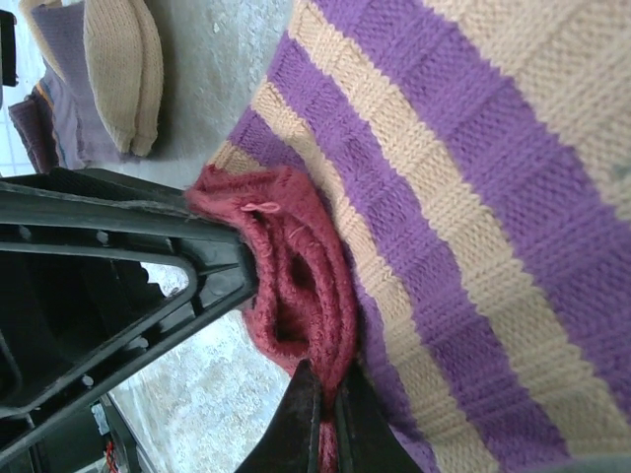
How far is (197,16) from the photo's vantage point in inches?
5.13

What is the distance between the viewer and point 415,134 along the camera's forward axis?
0.071 m

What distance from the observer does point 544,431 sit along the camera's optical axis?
6.7 centimetres

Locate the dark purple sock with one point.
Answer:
(59, 108)

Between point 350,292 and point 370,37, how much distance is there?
5.2 centimetres

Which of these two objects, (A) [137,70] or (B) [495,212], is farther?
(A) [137,70]

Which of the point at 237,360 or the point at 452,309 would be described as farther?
the point at 237,360

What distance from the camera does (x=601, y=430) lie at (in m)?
0.059

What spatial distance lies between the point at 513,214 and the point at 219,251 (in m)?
0.056

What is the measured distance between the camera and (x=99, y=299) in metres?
0.122

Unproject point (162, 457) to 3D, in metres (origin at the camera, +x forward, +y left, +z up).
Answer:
(0.295, 0.121, -0.170)

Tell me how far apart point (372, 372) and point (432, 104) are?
0.060m

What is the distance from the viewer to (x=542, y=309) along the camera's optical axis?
0.204ft

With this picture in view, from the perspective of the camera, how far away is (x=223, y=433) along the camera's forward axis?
0.604 feet

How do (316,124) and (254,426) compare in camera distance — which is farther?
(254,426)

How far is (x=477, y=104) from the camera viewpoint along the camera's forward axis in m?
0.062

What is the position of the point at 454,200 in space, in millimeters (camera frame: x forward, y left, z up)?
(68, -24, 6)

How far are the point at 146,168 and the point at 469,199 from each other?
177mm
